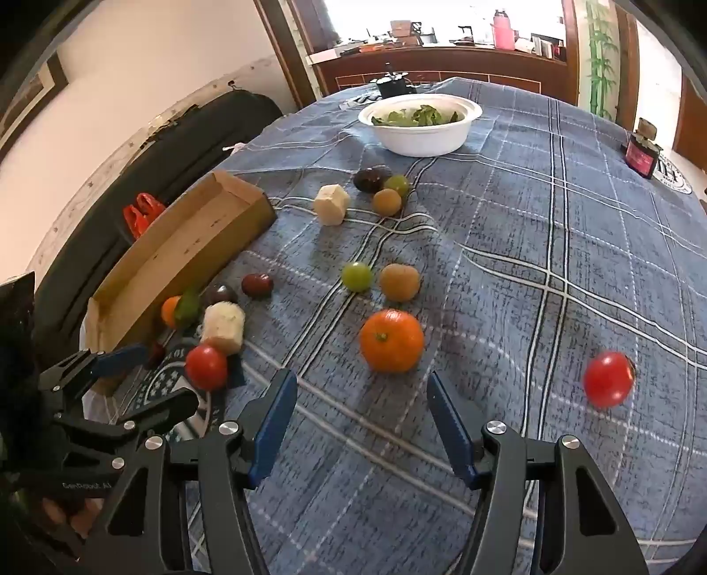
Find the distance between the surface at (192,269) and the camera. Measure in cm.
Depth: 23.4 cm.
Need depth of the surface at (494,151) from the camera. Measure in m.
I'd estimate 0.266 m.
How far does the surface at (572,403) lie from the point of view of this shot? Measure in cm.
Maybe 11.6 cm.
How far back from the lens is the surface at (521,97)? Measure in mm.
Approximately 321 mm.
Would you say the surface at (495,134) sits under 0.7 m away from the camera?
Yes.
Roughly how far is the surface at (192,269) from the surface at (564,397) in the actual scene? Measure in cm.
About 32.2 cm apart.
